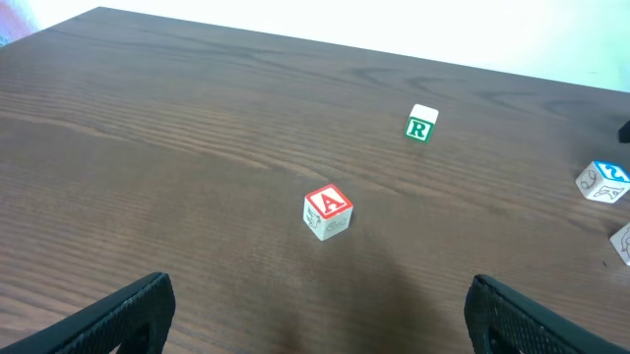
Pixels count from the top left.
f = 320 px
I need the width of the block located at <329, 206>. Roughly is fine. 4 centimeters.
